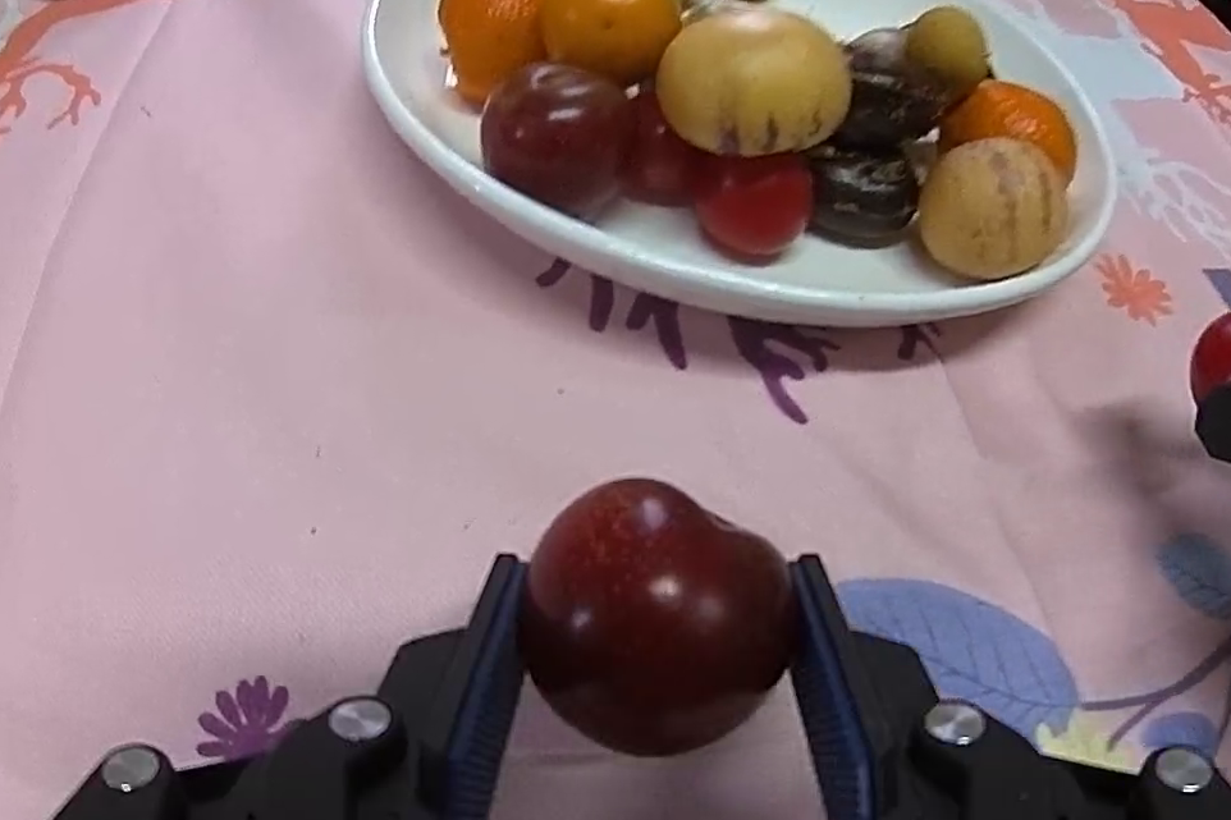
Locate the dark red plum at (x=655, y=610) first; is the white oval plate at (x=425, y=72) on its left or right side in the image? Left
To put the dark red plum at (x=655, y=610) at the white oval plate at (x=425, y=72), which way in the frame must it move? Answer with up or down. Up
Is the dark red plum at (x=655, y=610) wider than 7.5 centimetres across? No
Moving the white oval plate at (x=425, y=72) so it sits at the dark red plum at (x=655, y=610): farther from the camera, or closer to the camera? Closer
